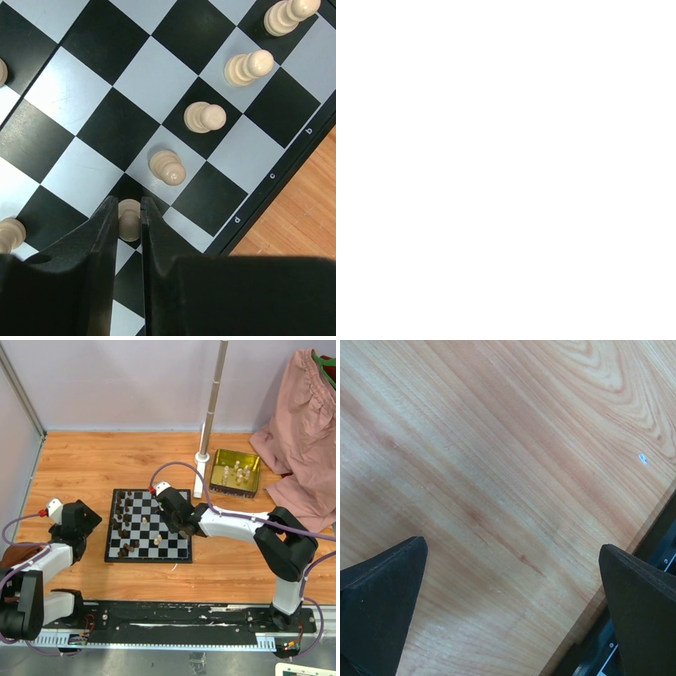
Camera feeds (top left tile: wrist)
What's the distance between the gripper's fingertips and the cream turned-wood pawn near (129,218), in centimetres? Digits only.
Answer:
1.3
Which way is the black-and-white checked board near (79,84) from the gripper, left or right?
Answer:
left
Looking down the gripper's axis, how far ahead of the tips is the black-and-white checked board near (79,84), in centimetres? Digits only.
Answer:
4.7
